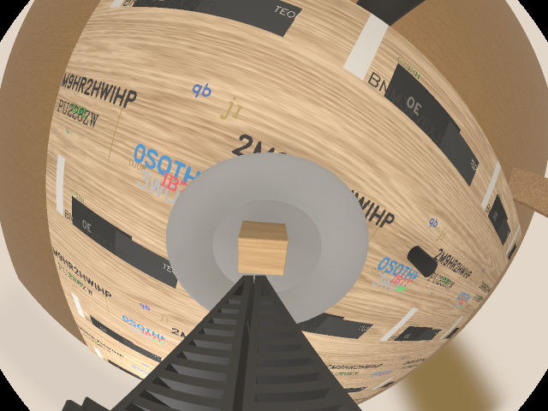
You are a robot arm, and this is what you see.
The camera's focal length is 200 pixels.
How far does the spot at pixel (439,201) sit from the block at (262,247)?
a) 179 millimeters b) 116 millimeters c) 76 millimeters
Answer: a)
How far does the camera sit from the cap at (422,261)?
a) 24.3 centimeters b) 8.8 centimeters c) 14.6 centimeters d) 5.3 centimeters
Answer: c)
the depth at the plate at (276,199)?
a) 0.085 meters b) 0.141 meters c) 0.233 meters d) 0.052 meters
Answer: b)
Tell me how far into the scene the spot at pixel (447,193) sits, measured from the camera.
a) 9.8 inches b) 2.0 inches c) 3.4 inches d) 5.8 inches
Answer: d)
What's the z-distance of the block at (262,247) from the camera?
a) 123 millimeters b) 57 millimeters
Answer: a)
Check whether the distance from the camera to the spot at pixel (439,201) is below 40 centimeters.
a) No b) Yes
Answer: b)
